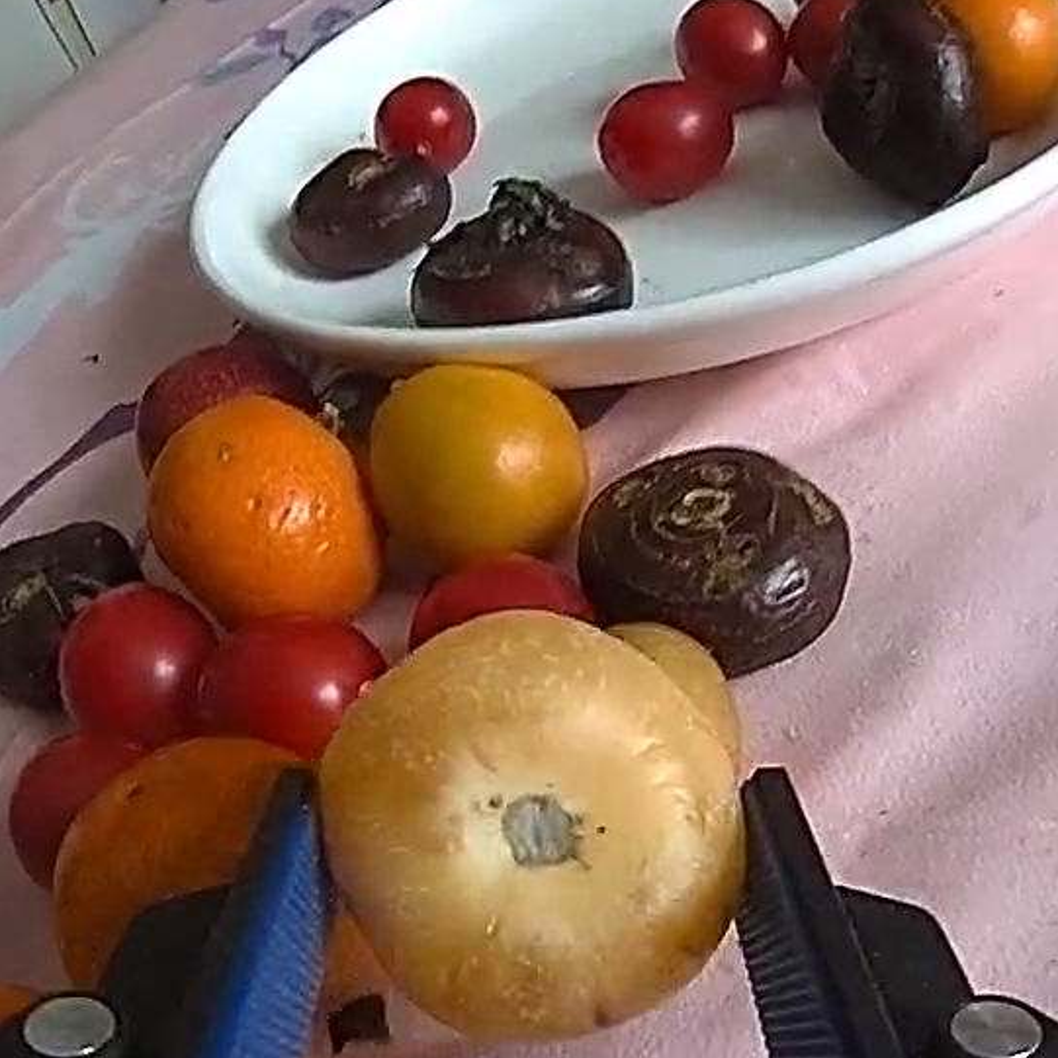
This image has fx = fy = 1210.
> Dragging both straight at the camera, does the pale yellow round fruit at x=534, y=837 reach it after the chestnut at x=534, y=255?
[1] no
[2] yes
1
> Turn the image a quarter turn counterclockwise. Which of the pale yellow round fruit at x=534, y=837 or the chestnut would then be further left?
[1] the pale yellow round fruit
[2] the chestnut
2
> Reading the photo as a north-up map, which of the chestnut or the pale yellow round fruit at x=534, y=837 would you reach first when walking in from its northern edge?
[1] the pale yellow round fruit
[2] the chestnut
2
